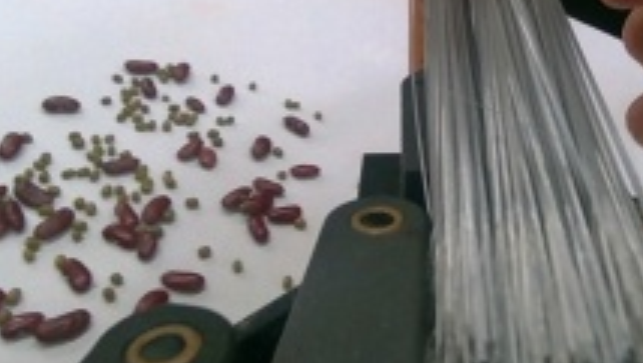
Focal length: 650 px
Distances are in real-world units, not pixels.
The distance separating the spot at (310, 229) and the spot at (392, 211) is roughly 22.3 cm.
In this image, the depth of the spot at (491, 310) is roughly 6.2 cm.
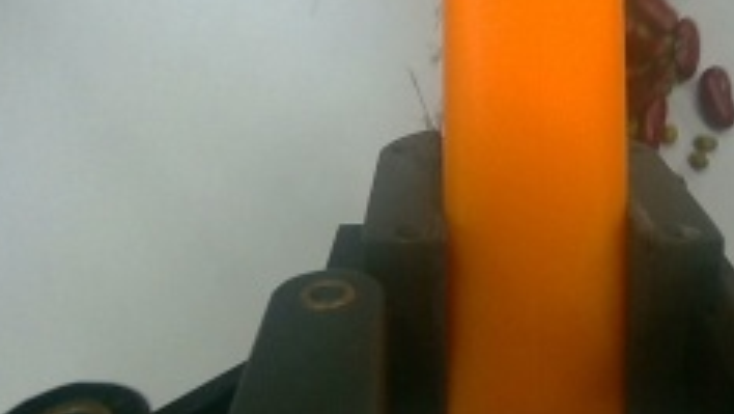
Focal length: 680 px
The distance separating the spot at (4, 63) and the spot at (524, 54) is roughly 21.8 cm.
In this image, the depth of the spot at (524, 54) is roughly 7.9 cm.
